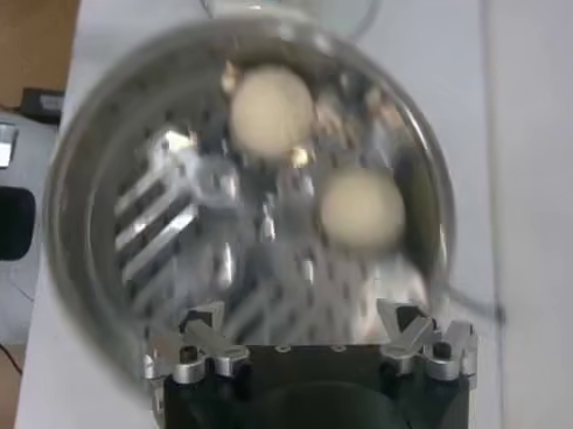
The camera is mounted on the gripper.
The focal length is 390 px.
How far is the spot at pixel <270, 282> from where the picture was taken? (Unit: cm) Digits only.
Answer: 34
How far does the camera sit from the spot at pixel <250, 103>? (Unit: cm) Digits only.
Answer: 31
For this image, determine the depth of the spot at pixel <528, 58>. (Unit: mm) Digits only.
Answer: 528
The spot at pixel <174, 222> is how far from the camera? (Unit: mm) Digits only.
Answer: 331
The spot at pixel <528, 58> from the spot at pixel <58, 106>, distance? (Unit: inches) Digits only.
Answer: 49
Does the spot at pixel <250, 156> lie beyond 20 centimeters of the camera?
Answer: Yes.
